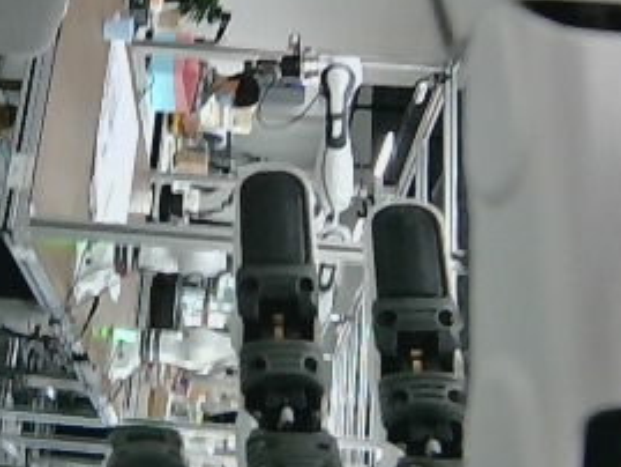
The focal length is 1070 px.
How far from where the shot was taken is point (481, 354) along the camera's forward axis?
0.110 metres

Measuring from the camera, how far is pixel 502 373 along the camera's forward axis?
4.19 inches

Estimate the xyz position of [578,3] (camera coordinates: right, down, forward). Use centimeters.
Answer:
(2.6, -2.3, 11.0)

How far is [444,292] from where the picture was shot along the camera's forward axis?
237 mm

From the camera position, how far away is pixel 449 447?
0.704 ft

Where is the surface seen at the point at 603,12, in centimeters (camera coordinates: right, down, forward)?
(2.9, -2.2, 11.1)

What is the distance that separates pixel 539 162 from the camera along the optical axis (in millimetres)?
106

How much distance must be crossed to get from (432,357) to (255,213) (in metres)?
0.052

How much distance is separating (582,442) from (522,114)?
0.032m

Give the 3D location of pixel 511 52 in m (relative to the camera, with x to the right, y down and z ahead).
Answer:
(0.020, -0.018, 0.110)

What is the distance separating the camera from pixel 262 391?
22.3 centimetres

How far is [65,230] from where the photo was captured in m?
2.176

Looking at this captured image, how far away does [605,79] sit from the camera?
10.6 centimetres

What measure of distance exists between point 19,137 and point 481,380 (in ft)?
7.031

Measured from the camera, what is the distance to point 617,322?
0.100m
